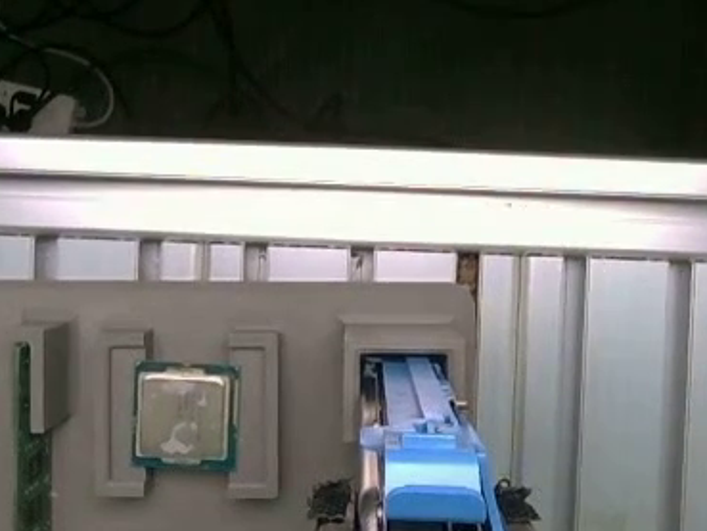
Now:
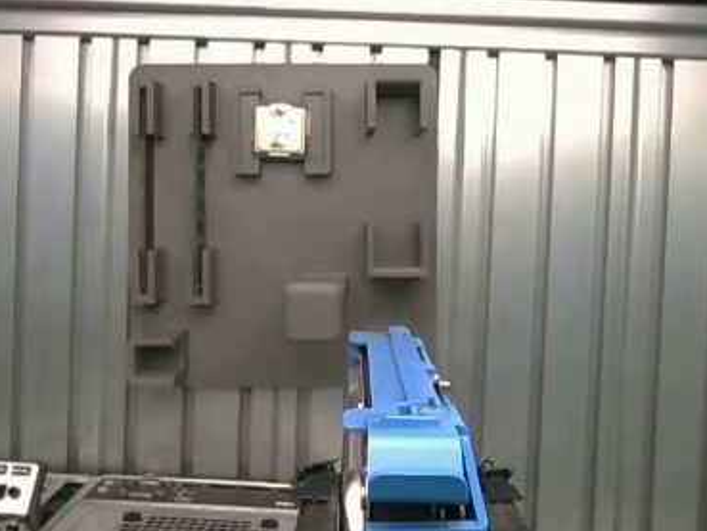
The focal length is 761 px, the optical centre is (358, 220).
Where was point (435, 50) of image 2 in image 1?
[470, 255]
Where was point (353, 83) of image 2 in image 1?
[320, 320]
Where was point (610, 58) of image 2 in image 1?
out of view
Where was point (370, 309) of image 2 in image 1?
out of view
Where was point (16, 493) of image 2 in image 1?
out of view
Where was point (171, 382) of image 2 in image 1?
out of view
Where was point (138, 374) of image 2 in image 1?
out of view
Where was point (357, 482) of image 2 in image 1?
moved
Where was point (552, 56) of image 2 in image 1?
[678, 263]
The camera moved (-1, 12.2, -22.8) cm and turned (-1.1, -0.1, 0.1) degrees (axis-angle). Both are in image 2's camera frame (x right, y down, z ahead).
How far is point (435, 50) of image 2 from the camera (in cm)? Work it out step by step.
Match in image 1: (470, 255)
Lens distortion: small
With the camera's turn undone = (470, 255) rotated by (1.1, 0.1, -0.1) degrees = (471, 240)
Parallax in y = 240 - 50 = 190 px
Pixels from centre = 240 - 220 = 20 px
Depth = (focal length × move down - pixels from centre × move ahead) / parallax = (761 × 12.2 - 20 × (-22.8)) / 190 = (9284.2 - (-456)) / 190 = 9740.2 / 190 = 51.3 cm
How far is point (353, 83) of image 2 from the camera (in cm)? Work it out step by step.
Match in image 1: (320, 320)
Lens distortion: small
With the camera's turn undone = (320, 320) rotated by (1.1, 0.1, -0.1) degrees = (322, 305)
Parallax in y = 305 - 83 = 222 px
Pixels from centre = 305 - 220 = 85 px
Depth = (focal length × move down - pixels from centre × move ahead) / parallax = (761 × 12.2 - 85 × (-22.8)) / 222 = (9284.2 - (-1938)) / 222 = 11222.2 / 222 = 50.6 cm
